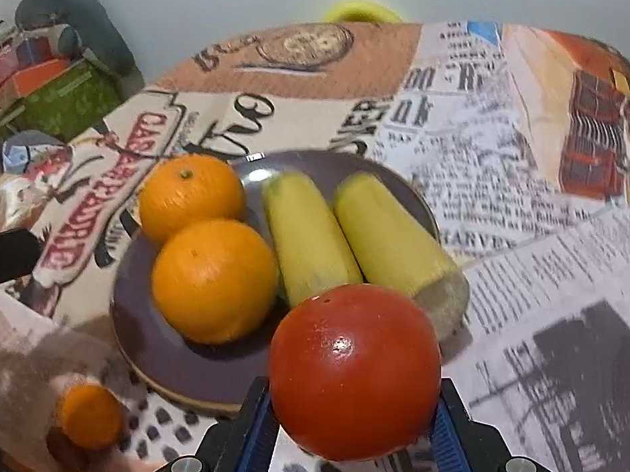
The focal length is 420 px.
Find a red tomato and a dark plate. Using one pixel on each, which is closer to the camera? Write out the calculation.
Red tomato: pixel (355, 372), depth ≈ 9.5 cm
Dark plate: pixel (161, 349), depth ≈ 20.3 cm
Compare the depths: 9.5 < 20.3
Closer: red tomato
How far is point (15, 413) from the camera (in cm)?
19.0
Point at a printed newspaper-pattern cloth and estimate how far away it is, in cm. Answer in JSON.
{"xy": [596, 262], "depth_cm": 21.4}
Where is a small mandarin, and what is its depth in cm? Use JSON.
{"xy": [90, 416], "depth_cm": 16.7}
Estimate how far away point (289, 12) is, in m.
1.10
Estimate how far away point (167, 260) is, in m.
0.19
